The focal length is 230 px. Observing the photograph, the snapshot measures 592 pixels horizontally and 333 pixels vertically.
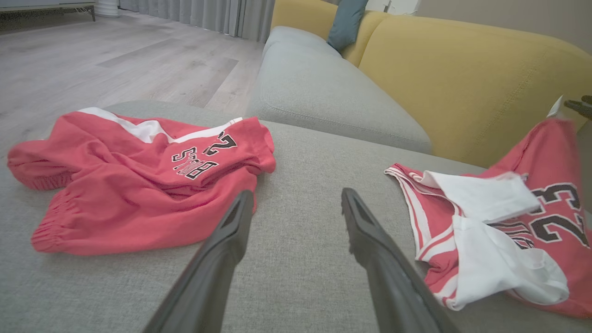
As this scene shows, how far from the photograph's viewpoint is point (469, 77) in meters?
0.648

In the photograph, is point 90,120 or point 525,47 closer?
point 90,120

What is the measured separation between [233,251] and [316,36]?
2.447m

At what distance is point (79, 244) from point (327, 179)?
241 mm

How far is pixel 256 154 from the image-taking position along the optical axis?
242mm

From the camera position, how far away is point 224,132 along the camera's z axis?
22.8 cm

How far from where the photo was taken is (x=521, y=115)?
552mm

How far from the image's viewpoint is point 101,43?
161.1 cm

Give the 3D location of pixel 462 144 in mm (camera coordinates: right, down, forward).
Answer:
(483, -94, 647)

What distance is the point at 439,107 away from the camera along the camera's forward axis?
29.24 inches

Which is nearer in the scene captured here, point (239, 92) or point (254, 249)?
point (254, 249)

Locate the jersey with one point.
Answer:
[555,152]

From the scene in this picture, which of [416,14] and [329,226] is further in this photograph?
[416,14]

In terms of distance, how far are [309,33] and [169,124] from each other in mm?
2282

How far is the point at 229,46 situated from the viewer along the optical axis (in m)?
2.500

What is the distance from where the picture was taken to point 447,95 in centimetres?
71.6

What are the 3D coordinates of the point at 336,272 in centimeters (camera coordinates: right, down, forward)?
(3.4, 8.2, 19.5)

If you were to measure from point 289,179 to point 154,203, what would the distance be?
0.474ft
